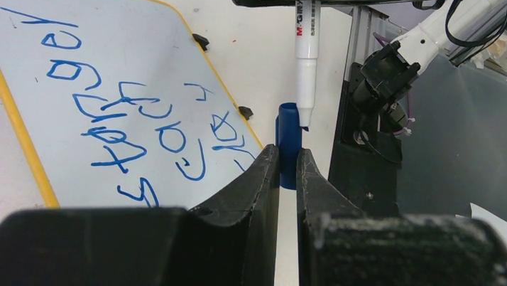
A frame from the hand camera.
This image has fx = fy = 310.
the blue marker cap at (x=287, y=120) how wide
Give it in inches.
Approximately 0.4 inches.
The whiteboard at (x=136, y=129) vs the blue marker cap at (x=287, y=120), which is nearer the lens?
Should be the blue marker cap.
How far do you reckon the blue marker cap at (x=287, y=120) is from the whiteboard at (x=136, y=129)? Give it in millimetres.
Somewhere around 247 millimetres.
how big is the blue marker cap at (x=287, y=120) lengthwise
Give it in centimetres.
Somewhere around 3.9 centimetres.
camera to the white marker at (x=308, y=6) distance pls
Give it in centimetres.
Depth: 11.7 centimetres.
